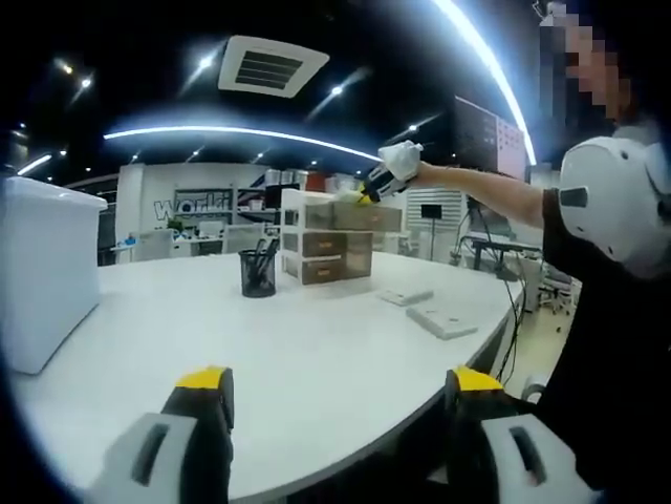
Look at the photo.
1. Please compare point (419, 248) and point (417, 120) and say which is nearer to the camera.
point (417, 120)
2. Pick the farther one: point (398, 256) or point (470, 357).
point (398, 256)
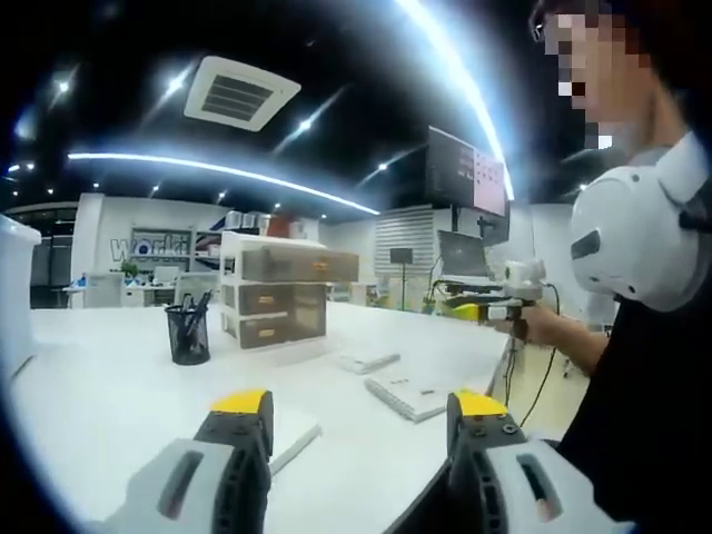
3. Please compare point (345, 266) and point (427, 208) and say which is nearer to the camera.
point (345, 266)
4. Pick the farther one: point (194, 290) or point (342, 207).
point (342, 207)
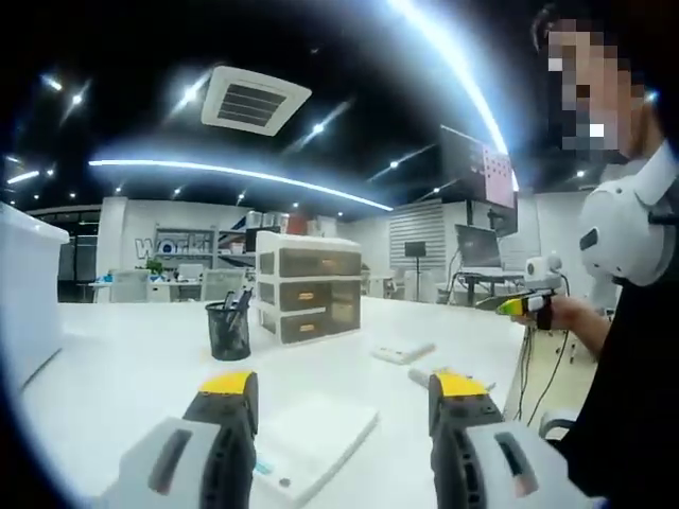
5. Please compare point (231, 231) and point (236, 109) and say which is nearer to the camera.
point (236, 109)
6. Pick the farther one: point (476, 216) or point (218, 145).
point (476, 216)
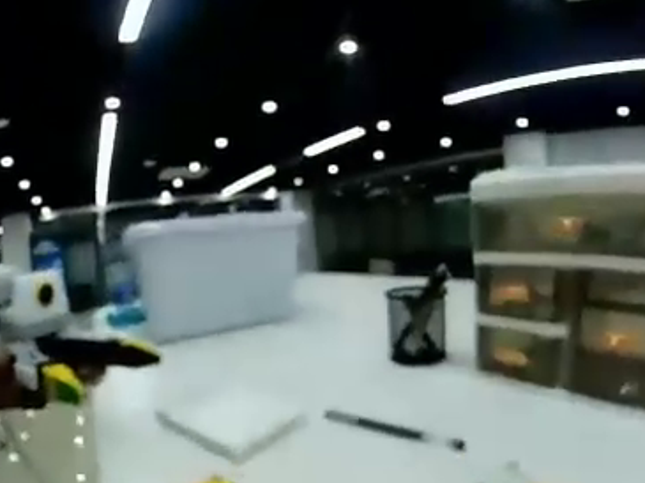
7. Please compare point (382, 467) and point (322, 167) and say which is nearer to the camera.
point (382, 467)
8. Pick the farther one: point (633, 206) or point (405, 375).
point (405, 375)
